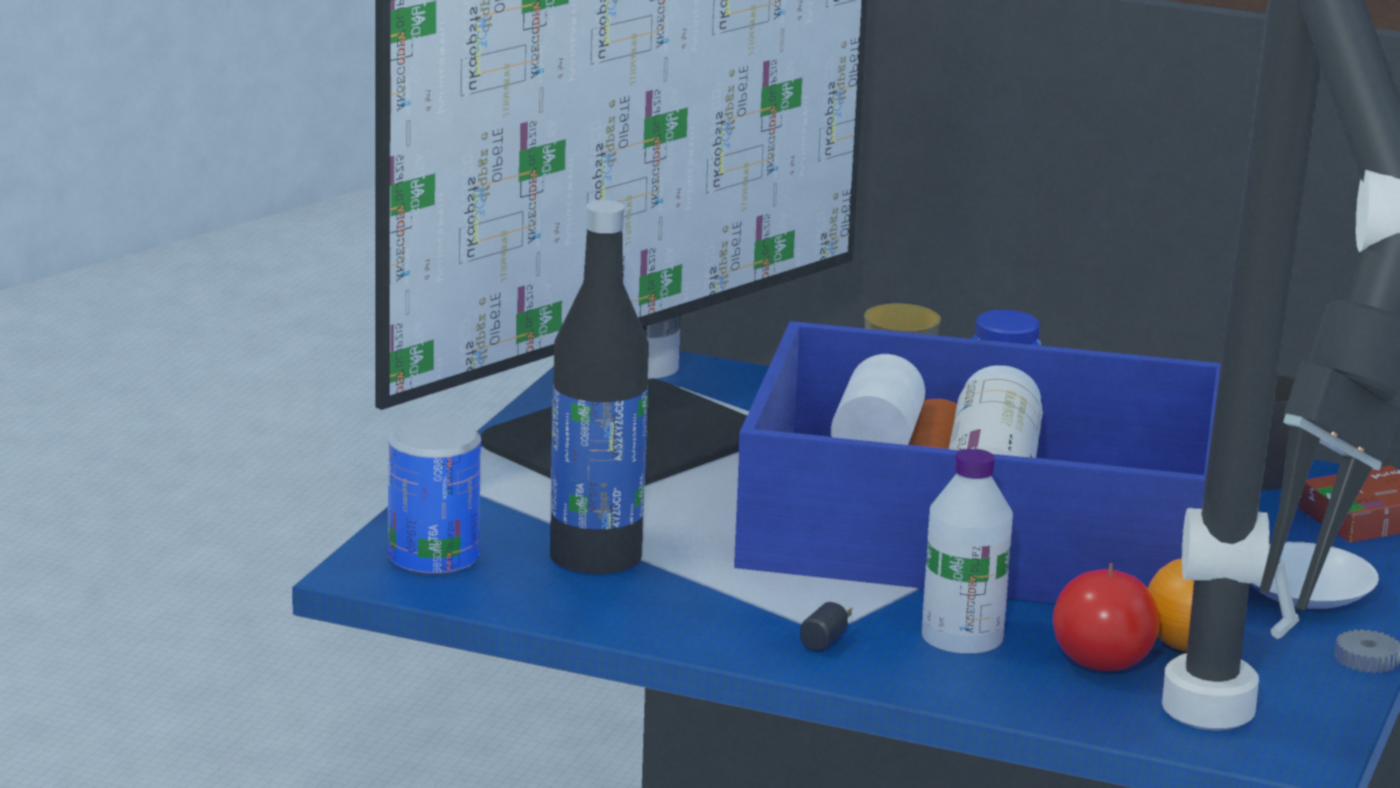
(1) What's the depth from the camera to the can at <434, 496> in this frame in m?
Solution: Around 2.75 m.
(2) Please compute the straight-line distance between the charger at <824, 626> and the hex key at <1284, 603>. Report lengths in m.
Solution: Estimated: 0.54 m.
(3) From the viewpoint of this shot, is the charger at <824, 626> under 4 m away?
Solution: Yes
